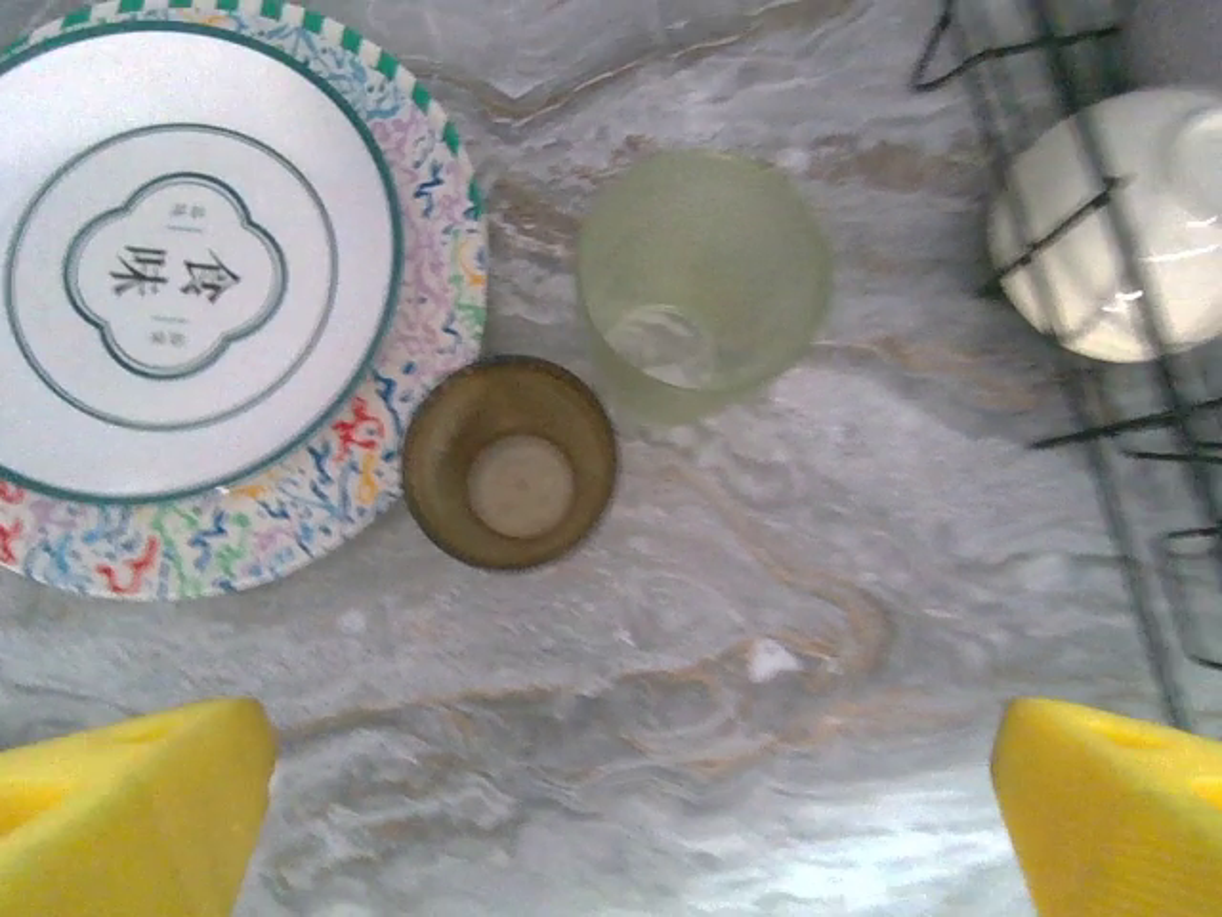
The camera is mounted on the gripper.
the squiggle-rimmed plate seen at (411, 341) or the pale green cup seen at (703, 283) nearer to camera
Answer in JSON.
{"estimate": "pale green cup"}
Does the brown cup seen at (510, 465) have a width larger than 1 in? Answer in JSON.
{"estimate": true}
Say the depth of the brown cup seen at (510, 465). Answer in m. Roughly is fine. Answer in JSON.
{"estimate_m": 0.33}
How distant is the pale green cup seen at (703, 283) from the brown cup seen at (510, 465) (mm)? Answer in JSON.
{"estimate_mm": 135}
